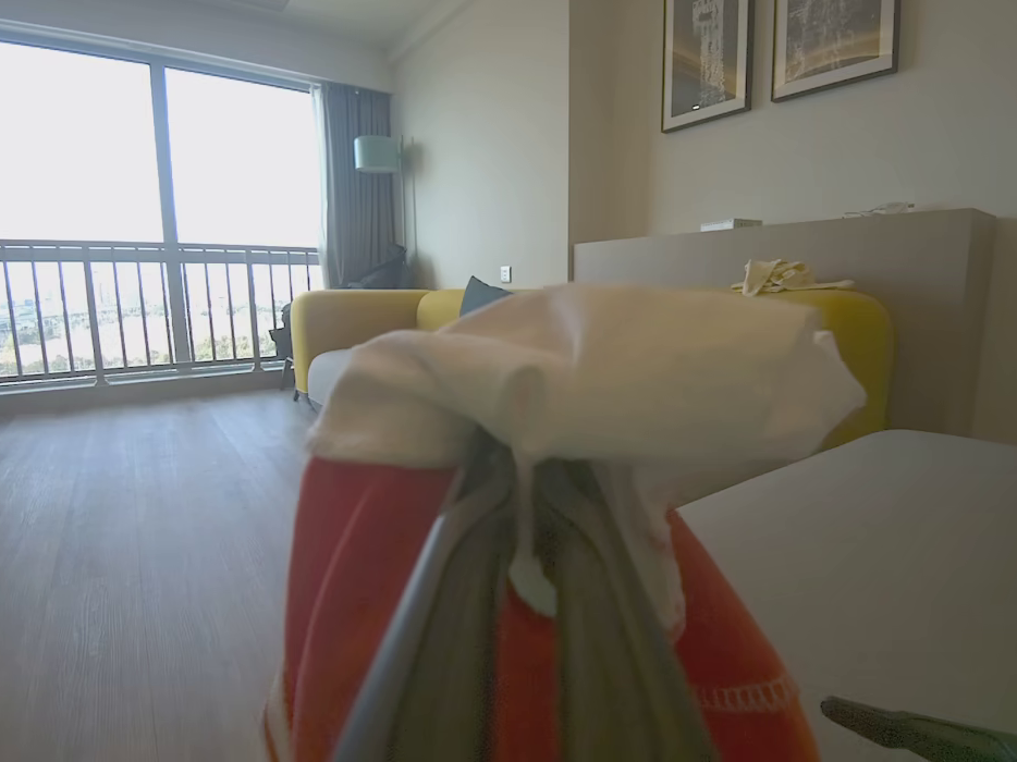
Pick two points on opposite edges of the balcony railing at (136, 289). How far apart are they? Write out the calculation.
Physical span ~ 72.6 cm
Edge pixels: (136, 244), (136, 371)
Apparent span = 371 - 244 = 127 px
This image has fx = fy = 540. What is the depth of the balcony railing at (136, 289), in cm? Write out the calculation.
Distance from the camera = focal length * physical span / apparent span = 540 * 72.6 / 127 = 308.7 cm
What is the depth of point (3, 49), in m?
2.54
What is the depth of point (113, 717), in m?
0.83
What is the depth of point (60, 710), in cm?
84.0
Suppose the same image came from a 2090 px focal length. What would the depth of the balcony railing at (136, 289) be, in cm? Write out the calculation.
Distance from the camera = focal length * physical span / apparent span = 2090 * 72.6 / 127 = 1194.8 cm
